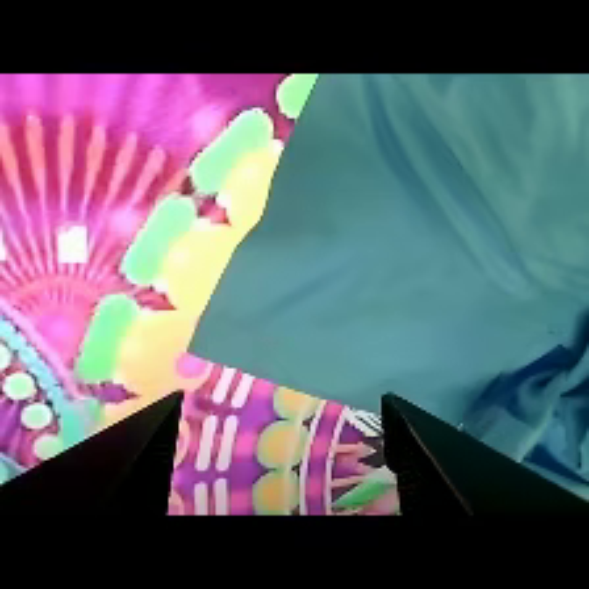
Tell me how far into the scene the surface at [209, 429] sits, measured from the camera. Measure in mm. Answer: 388 millimeters
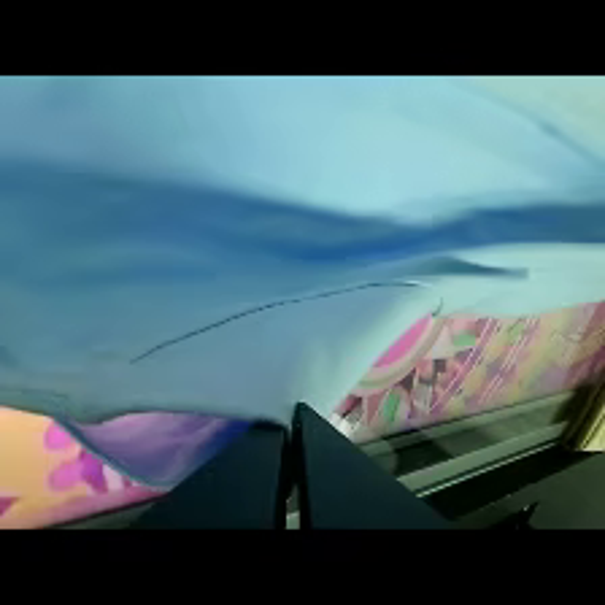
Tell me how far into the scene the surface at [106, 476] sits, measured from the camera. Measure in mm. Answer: 354 millimeters
